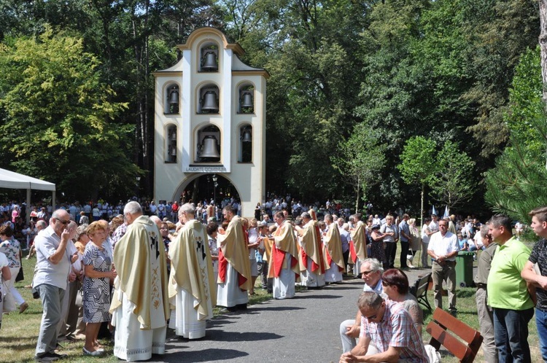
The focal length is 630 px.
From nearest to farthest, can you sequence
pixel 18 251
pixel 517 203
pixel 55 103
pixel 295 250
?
1. pixel 517 203
2. pixel 18 251
3. pixel 295 250
4. pixel 55 103

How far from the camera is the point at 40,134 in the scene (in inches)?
1348

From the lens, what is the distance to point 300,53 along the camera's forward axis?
145 feet

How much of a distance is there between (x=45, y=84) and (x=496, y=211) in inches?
1224

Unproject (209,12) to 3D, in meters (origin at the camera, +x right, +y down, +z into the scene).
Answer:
(-4.97, -13.14, 49.19)

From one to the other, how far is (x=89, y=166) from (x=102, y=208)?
2.51 m

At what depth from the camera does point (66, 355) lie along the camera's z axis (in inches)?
312

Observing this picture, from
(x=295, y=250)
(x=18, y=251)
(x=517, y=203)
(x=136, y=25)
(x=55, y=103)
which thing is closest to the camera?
(x=517, y=203)

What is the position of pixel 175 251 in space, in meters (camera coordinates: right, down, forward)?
(-1.42, 1.02, 9.16)

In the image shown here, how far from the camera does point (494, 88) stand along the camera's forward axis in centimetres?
3516

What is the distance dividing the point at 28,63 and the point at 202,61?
11.0 metres

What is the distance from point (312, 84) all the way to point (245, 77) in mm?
7464

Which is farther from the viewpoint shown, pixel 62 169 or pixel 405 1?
pixel 405 1

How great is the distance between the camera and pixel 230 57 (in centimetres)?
4094

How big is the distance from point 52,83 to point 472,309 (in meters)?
28.8

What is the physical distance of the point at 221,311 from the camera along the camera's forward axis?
1170 cm

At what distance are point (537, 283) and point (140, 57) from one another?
4406 centimetres

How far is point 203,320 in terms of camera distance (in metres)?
9.12

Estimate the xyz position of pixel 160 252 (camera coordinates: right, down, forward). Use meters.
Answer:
(-1.46, 0.91, 8.12)

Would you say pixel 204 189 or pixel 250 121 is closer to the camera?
pixel 250 121

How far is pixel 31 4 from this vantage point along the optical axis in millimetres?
42281

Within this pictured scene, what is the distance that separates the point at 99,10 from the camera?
140 feet

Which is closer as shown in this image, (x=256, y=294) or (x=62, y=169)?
(x=256, y=294)
